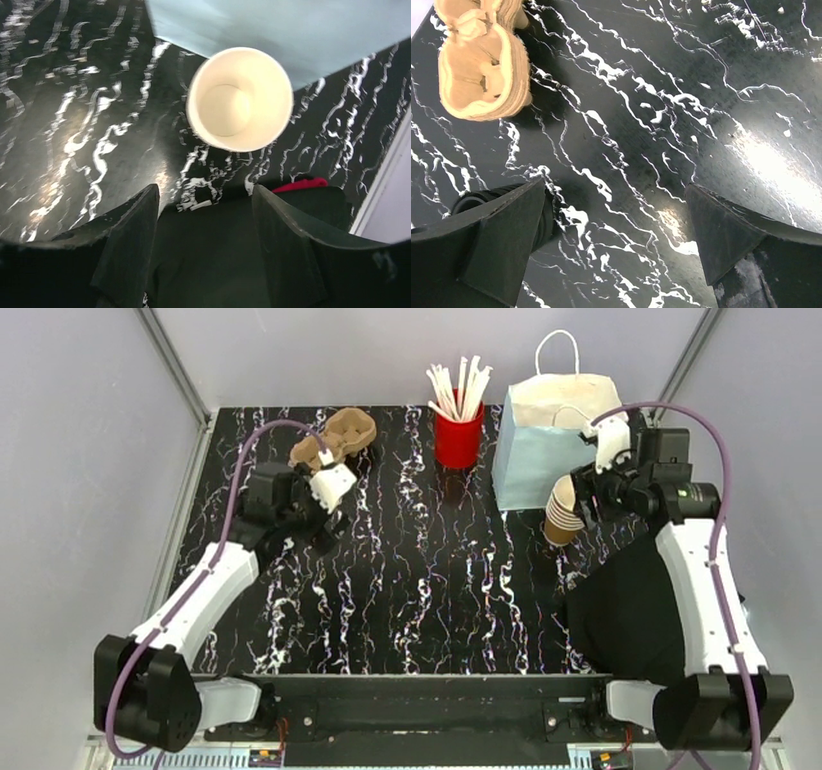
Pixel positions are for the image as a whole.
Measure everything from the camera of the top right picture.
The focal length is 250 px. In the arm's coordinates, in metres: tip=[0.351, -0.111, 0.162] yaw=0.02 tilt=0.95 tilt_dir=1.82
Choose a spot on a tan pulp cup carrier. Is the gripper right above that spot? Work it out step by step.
Tan pulp cup carrier: pixel (481, 58)
Where the gripper would land: (655, 179)
Offset right in the picture ~ -0.215 m
Offset up in the picture ~ 0.152 m
Picture right, in the arm's axes = (cos(yaw), sin(yaw)) = (cos(0.02), sin(0.02)) = (1.000, 0.020)
Picture up, in the arm's axes = (-sin(yaw), cos(yaw)) = (-0.020, 1.000)
Move = offset right * picture right + offset up * picture up = -0.215 * (1.000, 0.020) + 0.152 * (-0.020, 1.000) = (-0.218, 0.148) m
Goal = tip + move = (0.351, -0.111) + (-0.218, 0.148) = (0.133, 0.037) m
Length of the move = sqrt((-0.218)**2 + 0.148**2) = 0.263 m
Lined up (within 0.02 m)? 0.263 >= 0.02, so no
